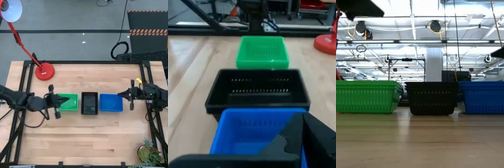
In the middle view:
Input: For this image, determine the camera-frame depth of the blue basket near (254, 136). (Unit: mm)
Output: roughly 254 millimetres
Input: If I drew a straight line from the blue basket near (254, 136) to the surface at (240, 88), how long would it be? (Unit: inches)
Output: roughly 4.9 inches
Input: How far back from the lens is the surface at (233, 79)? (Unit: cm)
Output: roughly 34.8 centimetres
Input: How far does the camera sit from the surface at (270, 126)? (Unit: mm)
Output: roughly 243 millimetres
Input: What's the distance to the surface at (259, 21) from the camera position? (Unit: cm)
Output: roughly 66.6 centimetres
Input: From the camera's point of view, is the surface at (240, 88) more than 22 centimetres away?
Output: yes
